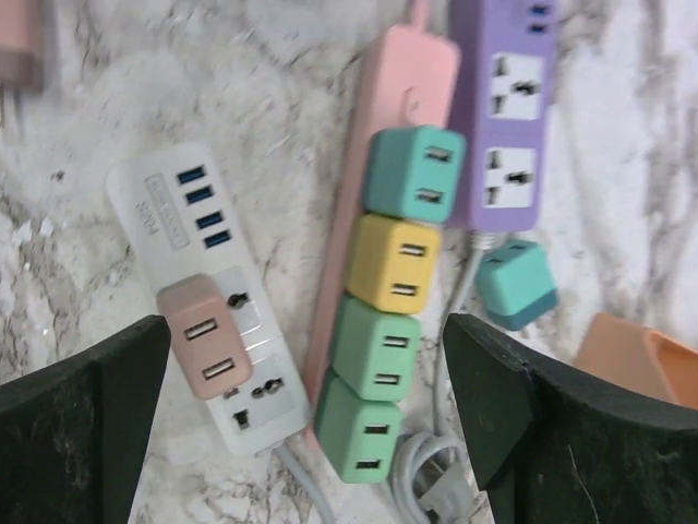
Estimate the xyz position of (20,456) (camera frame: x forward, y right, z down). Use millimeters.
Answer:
(72, -52, 31)

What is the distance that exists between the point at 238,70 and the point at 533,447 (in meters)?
0.22

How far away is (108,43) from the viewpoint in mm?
214

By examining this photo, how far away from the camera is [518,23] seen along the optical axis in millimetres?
258

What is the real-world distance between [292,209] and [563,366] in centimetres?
18.4

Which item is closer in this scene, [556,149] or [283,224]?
[283,224]

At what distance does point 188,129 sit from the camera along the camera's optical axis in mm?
234

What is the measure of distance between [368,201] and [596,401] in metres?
0.16

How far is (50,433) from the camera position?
0.08m

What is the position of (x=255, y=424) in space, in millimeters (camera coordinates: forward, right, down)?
(242, -48, 84)

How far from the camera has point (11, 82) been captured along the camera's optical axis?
0.19m

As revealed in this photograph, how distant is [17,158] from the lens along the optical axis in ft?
0.69

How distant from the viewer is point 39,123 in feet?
0.69

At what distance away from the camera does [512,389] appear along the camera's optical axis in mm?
99

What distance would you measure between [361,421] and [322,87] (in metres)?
0.17

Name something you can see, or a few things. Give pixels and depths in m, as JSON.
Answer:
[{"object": "pink strip", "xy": [398, 98], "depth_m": 0.242}, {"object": "teal plug", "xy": [516, 284], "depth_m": 0.294}, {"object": "white power strip", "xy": [191, 218], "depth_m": 0.213}, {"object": "purple strip", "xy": [513, 109], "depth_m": 0.266}]

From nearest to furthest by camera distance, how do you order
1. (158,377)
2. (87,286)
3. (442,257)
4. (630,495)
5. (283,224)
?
(630,495)
(158,377)
(87,286)
(283,224)
(442,257)

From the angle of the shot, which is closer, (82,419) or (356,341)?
(82,419)
